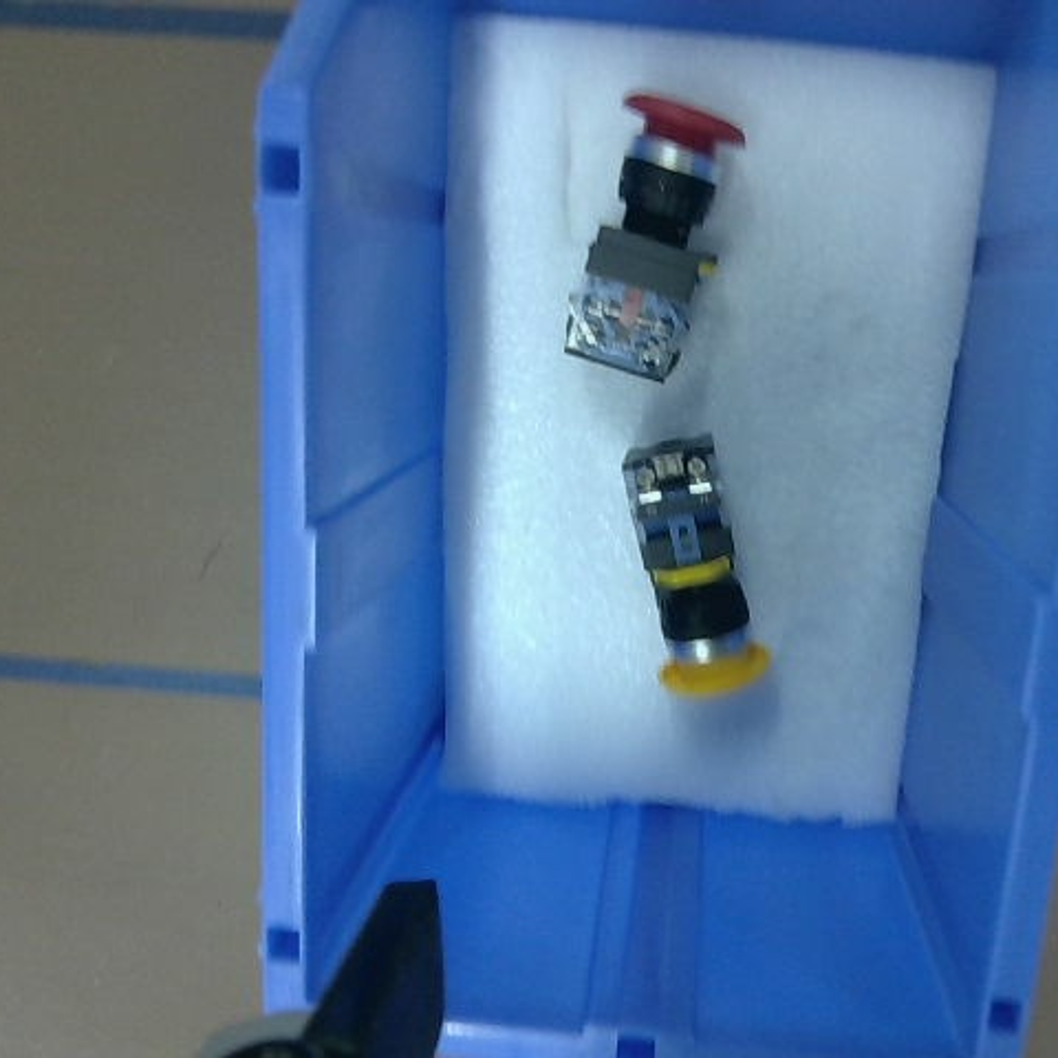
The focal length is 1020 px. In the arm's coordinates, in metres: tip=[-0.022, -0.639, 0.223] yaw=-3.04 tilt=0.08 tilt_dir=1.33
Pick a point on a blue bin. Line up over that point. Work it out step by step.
Blue bin: at (622, 931)
Where the gripper would land: (722, 614)
Gap right in the image ≈ -0.031 m
Gap up in the image ≈ -0.088 m
Image right, in the arm's axes = (cos(yaw), sin(yaw)) = (cos(-3.04), sin(-3.04)) = (-0.995, -0.101)
Image up, in the arm's axes = (-sin(yaw), cos(yaw)) = (0.101, -0.995)
Move = gap right * image right + gap up * image up = -0.031 * (-0.995, -0.101) + (-0.088) * (0.101, -0.995) = (0.022, 0.091) m
Target = tip + move = (-0.022, -0.639) + (0.022, 0.091) = (0.000, -0.548) m
Distance to move = sqrt(0.022^2 + 0.091^2) = 0.094 m
Lined up to begin with (within 0.02 m)? 0.094 >= 0.02, so no
